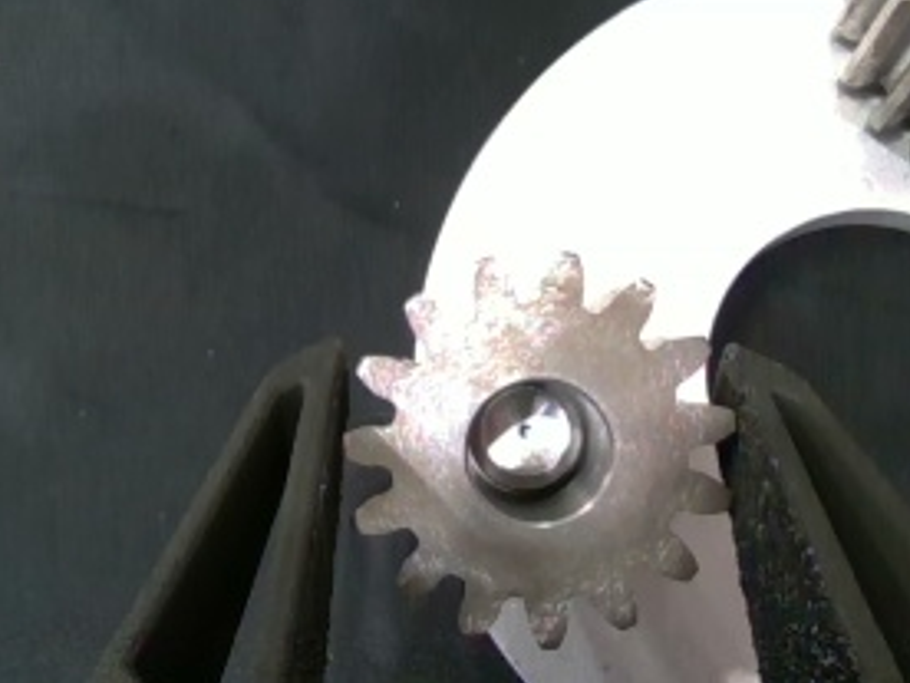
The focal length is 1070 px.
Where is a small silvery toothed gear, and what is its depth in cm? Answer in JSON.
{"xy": [545, 433], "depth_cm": 11.8}
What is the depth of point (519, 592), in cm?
11.3
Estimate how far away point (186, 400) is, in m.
0.17
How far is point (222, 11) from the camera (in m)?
0.18
